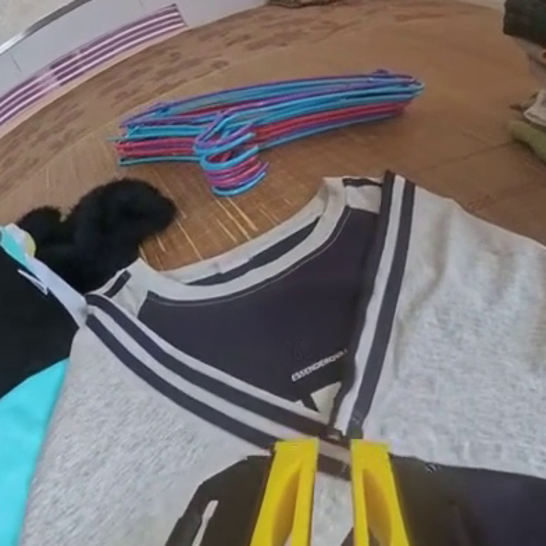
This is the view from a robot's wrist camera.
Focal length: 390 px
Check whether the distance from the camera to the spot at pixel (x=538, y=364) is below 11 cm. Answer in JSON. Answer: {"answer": false}
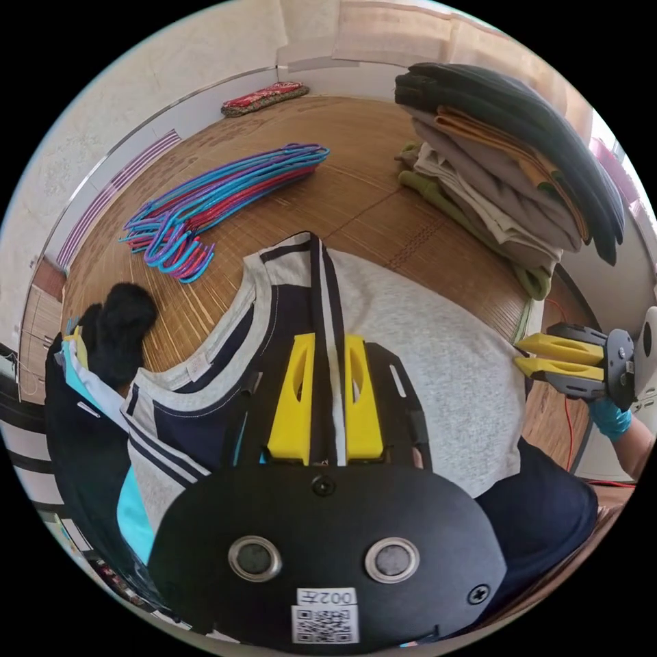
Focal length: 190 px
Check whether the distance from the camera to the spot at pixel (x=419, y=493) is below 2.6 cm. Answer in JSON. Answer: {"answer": false}
